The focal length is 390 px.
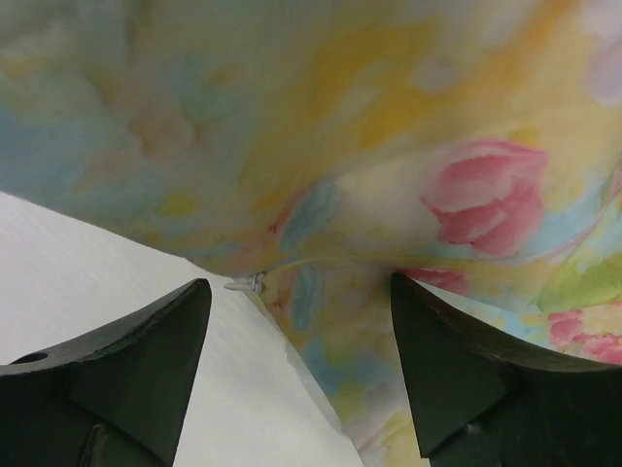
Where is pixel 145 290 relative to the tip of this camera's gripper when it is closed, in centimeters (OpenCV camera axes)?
(-7.4, 0.6, 3.2)

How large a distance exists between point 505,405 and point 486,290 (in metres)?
0.085

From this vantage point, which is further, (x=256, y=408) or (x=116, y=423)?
(x=256, y=408)

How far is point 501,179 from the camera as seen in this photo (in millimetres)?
120

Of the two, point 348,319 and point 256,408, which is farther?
point 256,408

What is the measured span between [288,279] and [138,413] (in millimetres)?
66

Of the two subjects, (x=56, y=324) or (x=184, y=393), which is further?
(x=56, y=324)

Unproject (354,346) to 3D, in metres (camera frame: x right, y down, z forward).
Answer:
(0.016, 0.043, 0.151)

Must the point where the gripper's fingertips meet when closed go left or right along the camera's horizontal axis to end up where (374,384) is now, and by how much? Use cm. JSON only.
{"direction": "right", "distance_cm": 3.0}

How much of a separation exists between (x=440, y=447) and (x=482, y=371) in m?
0.036

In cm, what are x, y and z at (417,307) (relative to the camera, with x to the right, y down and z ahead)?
(3.1, 2.1, 11.4)

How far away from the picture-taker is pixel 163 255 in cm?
17.5

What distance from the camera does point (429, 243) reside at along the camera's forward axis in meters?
0.131

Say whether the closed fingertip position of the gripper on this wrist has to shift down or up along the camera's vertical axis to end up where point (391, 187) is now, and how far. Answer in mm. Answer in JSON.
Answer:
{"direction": "up", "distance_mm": 35}

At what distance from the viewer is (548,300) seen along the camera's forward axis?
0.466ft

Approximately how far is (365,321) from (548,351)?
0.077 meters

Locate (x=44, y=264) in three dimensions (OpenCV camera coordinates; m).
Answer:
(-0.127, 0.013, 0.179)

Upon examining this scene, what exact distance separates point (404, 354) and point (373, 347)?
0.024 metres

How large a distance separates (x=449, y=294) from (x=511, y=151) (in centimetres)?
5.4

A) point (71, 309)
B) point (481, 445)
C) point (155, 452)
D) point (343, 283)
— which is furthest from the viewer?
point (71, 309)

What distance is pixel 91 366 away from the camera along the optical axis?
0.072m

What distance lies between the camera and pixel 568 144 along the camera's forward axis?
0.118m

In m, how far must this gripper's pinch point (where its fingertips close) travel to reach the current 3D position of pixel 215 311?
0.055

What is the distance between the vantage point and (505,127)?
117mm

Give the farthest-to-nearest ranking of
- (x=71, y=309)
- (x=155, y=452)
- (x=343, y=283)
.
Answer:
(x=71, y=309) → (x=343, y=283) → (x=155, y=452)

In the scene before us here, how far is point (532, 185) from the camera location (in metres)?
0.121

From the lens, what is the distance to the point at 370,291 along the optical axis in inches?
5.70
